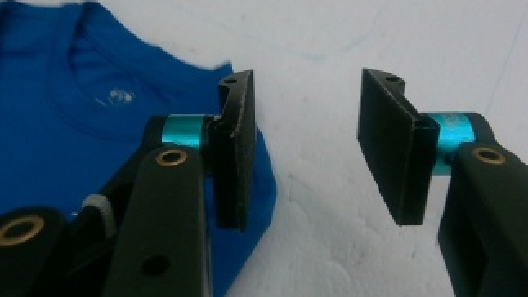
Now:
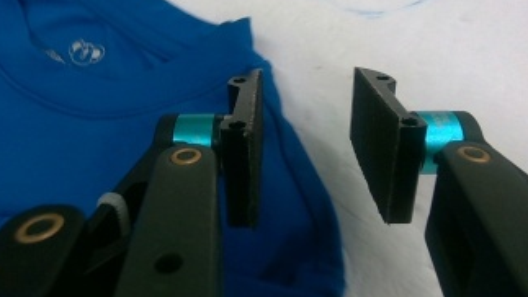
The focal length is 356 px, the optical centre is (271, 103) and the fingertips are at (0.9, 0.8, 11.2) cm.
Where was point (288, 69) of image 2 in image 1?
[262, 99]
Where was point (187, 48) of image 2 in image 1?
[191, 86]
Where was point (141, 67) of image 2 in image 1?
[161, 104]
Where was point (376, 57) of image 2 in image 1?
[323, 87]
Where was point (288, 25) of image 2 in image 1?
[261, 69]
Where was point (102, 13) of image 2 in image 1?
[129, 70]
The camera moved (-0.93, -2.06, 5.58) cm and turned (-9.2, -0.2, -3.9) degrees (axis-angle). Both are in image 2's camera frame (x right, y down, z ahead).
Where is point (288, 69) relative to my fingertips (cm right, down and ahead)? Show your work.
Match in image 1: (262, 99)
Lens distortion: small
Corrected for the turn = (262, 99) rotated by (9.2, 0.2, 3.9) degrees = (265, 41)
Shift in y = 41 − 69 = -28 px
Pixels from centre = 41 − 103 = -62 px
Depth = (focal length × move down − pixels from centre × move ahead) / shift = (356 × (-2.06) − (-62) × 5.58) / (-28) = (-733.36 − (-345.96)) / (-28) = -387.4 / (-28) = 13.8 cm
Right of the camera = (x − centre x) × depth / focal length = (288 − 271) × 13.8 / 356 = 0.7 cm
Down from the camera = (y − centre y) × depth / focal length = (69 − 103) × 13.8 / 356 = -1.3 cm
Offset = (right, down, depth) − fingertips = (0.7, -1.3, 13.8) − (0.9, 0.8, 11.2) = (-0.2, -2.1, 2.6) cm
If I closed now, would that point be between the fingertips? no
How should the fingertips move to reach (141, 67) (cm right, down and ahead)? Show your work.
Match in image 1: (161, 104)
Lens distortion: small
Corrected for the turn = (161, 104) rotated by (9.2, 0.2, 3.9) degrees = (163, 39)
Shift in y = 39 − 67 = -28 px
Pixels from centre = 39 − 103 = -64 px
Depth = (focal length × move down − pixels from centre × move ahead) / shift = (356 × (-2.06) − (-64) × 5.58) / (-28) = (-733.36 − (-357.12)) / (-28) = -376.24 / (-28) = 13.4 cm
Right of the camera = (x − centre x) × depth / focal length = (141 − 271) × 13.4 / 356 = -4.9 cm
Down from the camera = (y − centre y) × depth / focal length = (67 − 103) × 13.4 / 356 = -1.4 cm
Offset = (right, down, depth) − fingertips = (-4.9, -1.4, 13.4) − (0.9, 0.8, 11.2) = (-5.8, -2.2, 2.2) cm
If I closed now, would that point be between the fingertips? no
